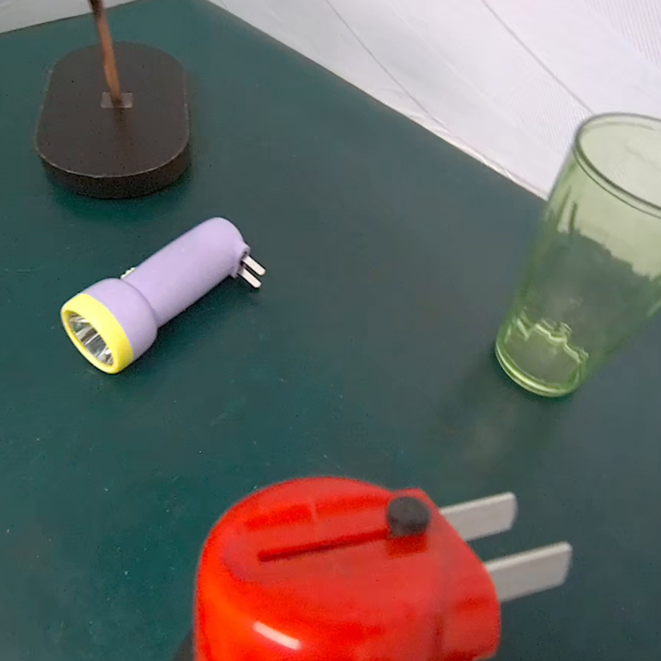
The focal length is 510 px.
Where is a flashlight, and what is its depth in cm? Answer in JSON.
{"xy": [116, 317], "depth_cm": 27.8}
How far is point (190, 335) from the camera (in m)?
0.34
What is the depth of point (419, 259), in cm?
41.3
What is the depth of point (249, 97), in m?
0.54
